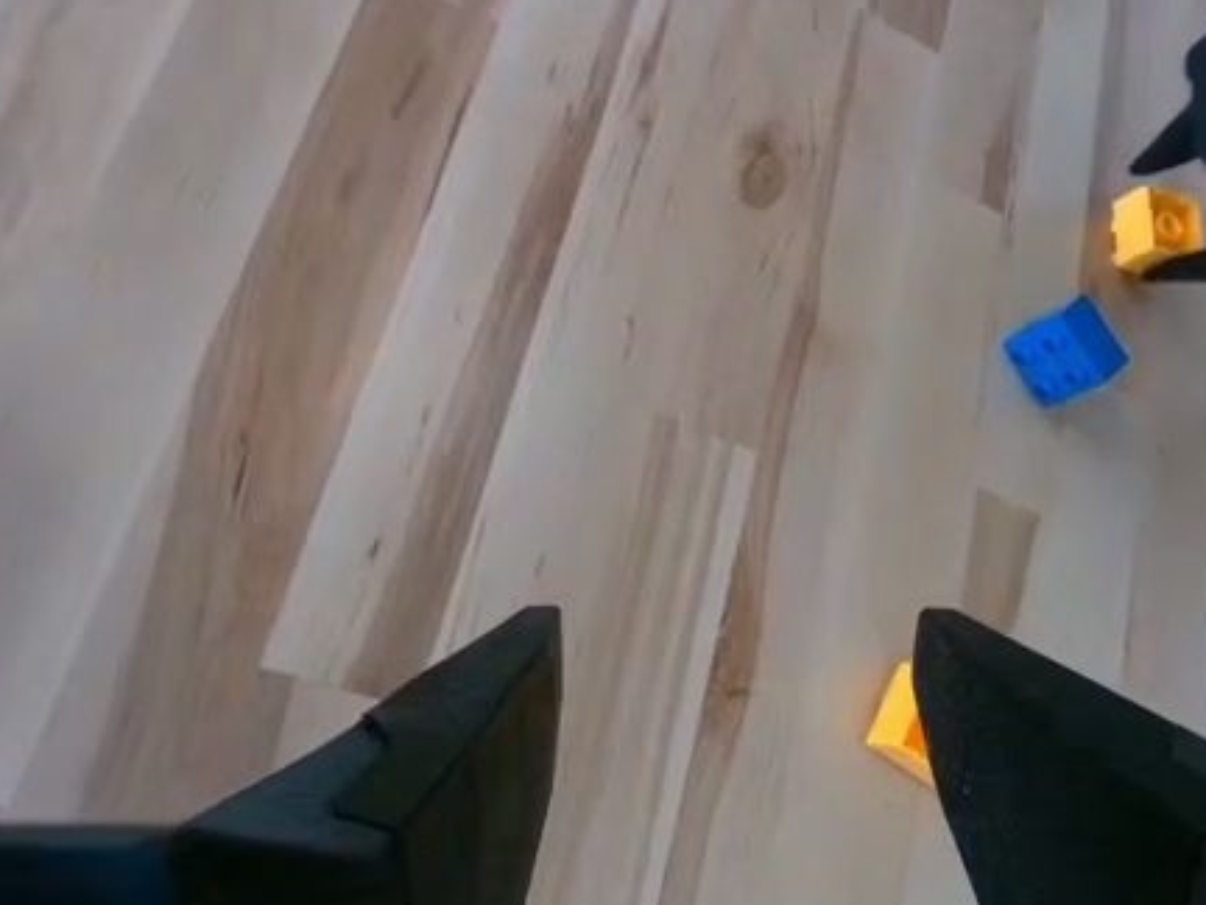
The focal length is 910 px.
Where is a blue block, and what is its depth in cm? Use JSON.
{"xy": [1065, 350], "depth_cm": 34.7}
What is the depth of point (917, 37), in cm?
38.5
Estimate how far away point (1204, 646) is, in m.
0.375
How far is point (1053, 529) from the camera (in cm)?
35.8
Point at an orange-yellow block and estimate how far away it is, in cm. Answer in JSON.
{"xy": [1157, 219], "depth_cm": 38.6}
